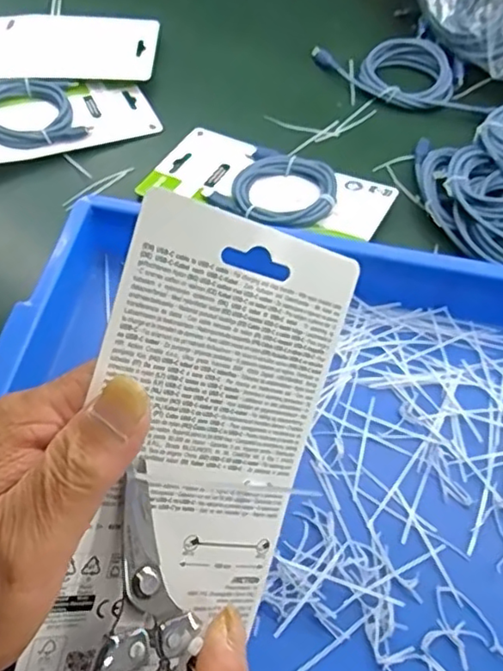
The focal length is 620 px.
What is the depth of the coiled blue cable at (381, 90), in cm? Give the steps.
Opposite edges: (311, 53), (492, 108)
Real size ≈ 17.1 cm
Size in the image = sqrt((492 - 311)^2 + (108 - 53)^2) = 189 px
Depth = focal length * real size / size in the image = 620 * 17.1 / 189 = 56.1 cm
